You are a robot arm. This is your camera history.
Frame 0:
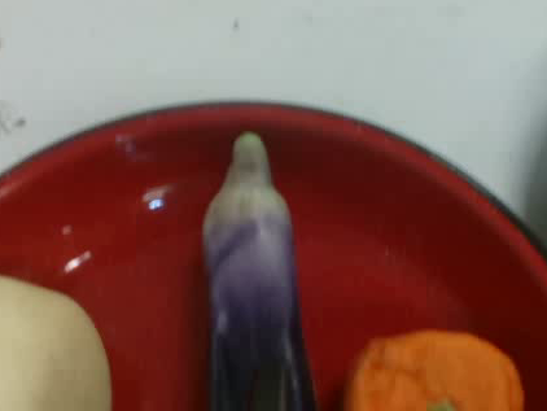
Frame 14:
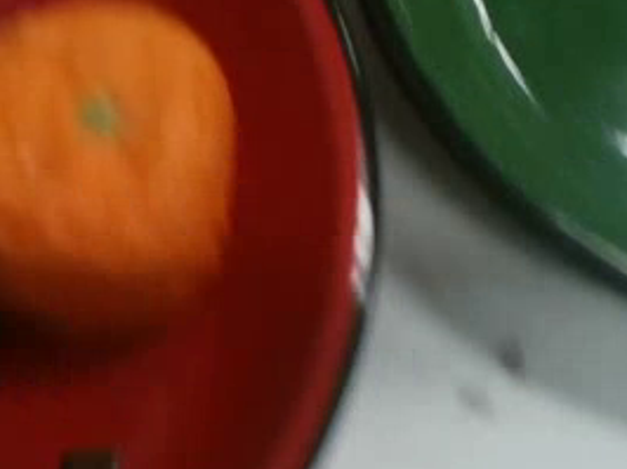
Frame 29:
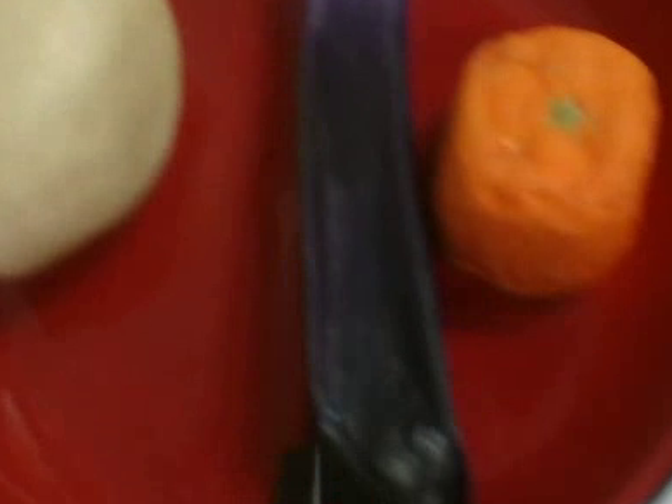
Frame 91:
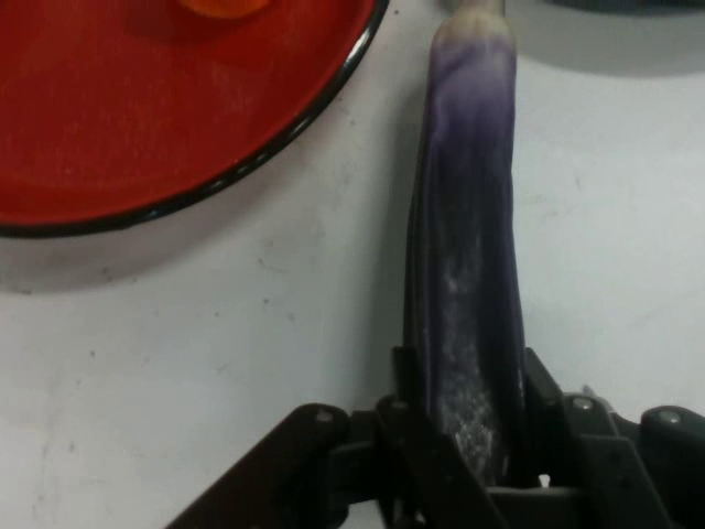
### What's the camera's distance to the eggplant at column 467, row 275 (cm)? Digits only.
17.0

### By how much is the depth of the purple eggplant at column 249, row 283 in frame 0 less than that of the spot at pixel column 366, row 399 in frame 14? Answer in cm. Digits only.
4.9

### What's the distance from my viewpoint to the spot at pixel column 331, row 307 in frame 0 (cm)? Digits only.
26.9

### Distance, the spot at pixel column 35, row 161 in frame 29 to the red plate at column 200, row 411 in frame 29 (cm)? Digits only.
7.9

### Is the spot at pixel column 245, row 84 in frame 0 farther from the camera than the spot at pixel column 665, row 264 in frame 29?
Yes.

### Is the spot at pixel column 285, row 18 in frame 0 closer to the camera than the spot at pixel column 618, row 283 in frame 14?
No.

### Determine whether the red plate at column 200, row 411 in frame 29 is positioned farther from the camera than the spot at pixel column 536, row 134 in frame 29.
Yes.

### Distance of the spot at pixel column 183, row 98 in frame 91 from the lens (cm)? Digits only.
26.0

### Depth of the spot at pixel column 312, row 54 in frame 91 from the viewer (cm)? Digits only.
25.1

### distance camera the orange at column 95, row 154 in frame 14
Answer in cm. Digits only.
24.7

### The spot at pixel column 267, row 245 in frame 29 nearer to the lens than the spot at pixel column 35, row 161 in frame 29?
No.

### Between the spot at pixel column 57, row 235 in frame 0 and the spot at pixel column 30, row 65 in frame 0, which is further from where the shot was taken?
spot at pixel column 30, row 65 in frame 0

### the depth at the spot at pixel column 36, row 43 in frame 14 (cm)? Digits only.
25.3

